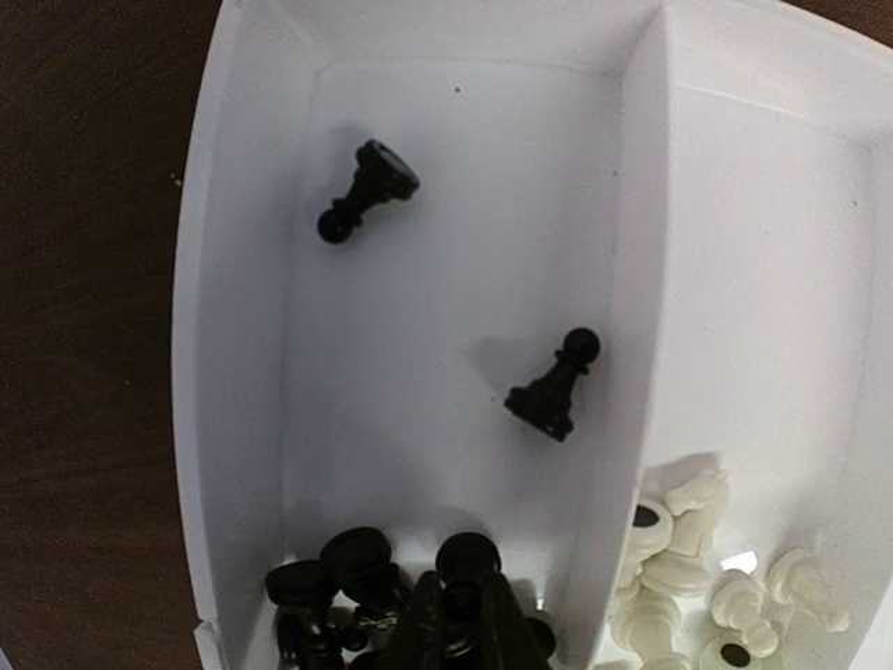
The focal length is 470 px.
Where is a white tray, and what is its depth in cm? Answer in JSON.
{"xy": [659, 175], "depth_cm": 7.4}
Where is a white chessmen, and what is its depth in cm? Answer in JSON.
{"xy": [646, 621], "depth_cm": 10.0}
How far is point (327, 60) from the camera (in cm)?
9.9
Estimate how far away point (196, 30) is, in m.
0.107
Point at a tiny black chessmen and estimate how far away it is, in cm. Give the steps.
Pixel: (540, 404)
Endpoints: (533, 424), (589, 330)
Span in pixels = √((589 - 533)² + (424 - 330)²) = 109 px
Physical span ≈ 2.4 cm
Depth = focal length × physical span / span in pixels = 470 × 2.4 / 109 = 10.3 cm
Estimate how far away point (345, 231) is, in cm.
10.1
